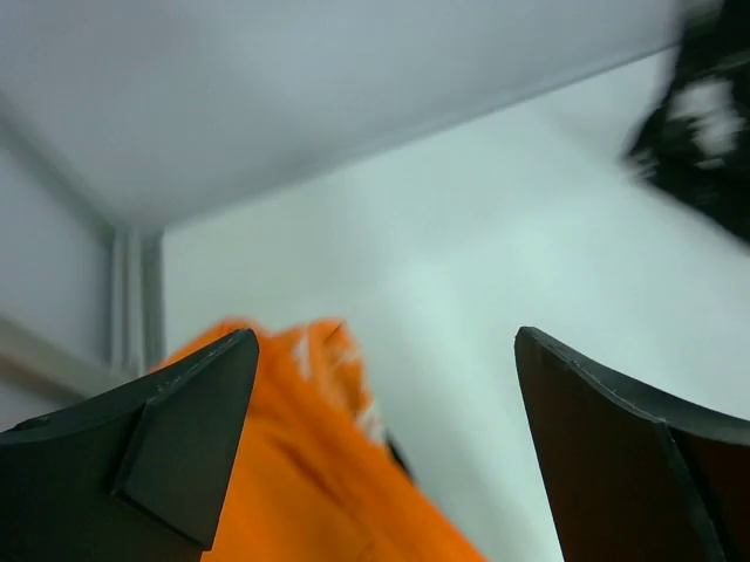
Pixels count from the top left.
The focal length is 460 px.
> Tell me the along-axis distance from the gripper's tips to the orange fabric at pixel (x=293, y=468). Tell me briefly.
2.2 cm forward.
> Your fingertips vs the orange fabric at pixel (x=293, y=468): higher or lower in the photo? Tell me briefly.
In the photo, the fingertips appear higher than the orange fabric at pixel (x=293, y=468).
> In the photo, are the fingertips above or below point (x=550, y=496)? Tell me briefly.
In the photo, the fingertips are above point (x=550, y=496).
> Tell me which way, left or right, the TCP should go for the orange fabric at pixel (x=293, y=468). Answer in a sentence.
I'm going with left.
